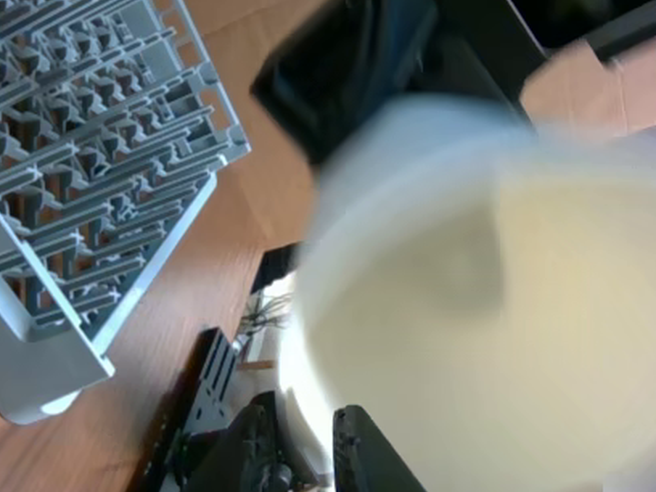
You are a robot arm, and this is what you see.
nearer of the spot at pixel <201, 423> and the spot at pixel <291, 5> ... the spot at pixel <201, 423>
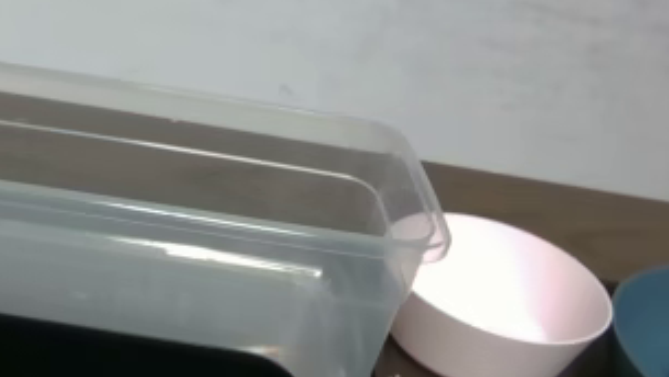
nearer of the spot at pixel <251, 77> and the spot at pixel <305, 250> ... the spot at pixel <305, 250>
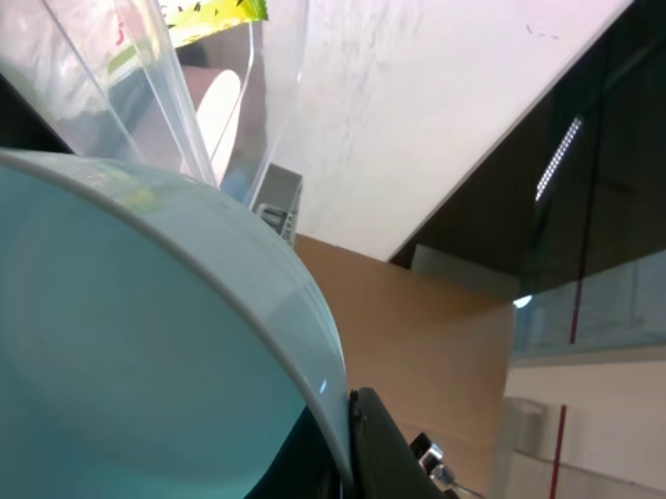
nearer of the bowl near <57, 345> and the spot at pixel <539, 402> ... the bowl near <57, 345>
